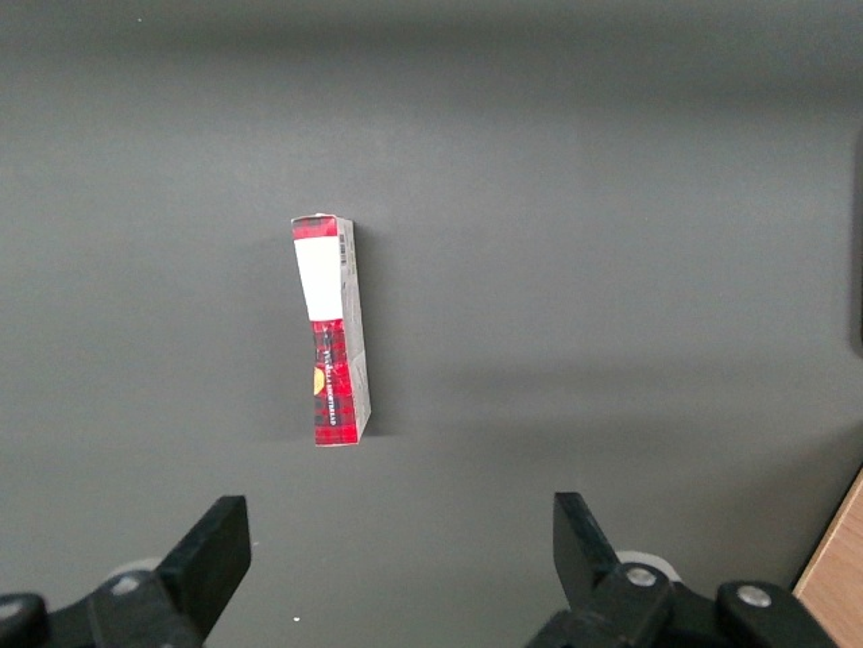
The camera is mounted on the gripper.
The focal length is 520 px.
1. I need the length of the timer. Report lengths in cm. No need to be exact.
not in this picture
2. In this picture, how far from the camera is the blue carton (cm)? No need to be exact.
not in frame
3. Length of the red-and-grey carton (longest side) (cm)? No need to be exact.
21 cm
